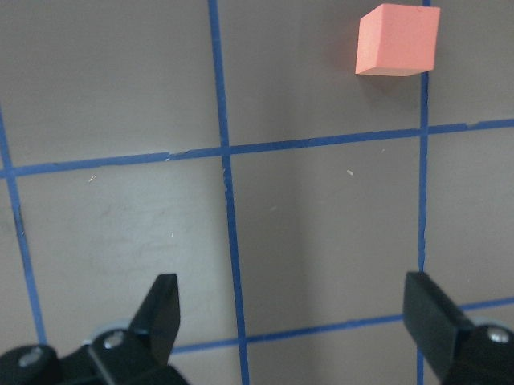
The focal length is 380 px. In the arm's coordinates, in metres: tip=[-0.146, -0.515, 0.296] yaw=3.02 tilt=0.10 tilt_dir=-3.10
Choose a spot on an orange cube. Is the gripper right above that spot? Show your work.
Orange cube: pixel (397, 34)
Going straight down, the gripper lands at: (254, 177)
Gap right in the image ~ 0.142 m
Gap up in the image ~ 0.148 m
Image right, in the arm's axes = (cos(yaw), sin(yaw)) = (cos(3.02), sin(3.02)) = (-0.993, 0.121)
Image up, in the arm's axes = (-sin(yaw), cos(yaw)) = (-0.121, -0.993)
Move = gap right * image right + gap up * image up = 0.142 * (-0.993, 0.121) + 0.148 * (-0.121, -0.993) = (-0.159, -0.130) m
Target = tip + move = (-0.146, -0.515) + (-0.159, -0.130) = (-0.305, -0.645) m
Distance to move = sqrt((-0.159)**2 + (-0.130)**2) = 0.205 m
Lined up (within 0.02 m)? 0.205 >= 0.02, so no
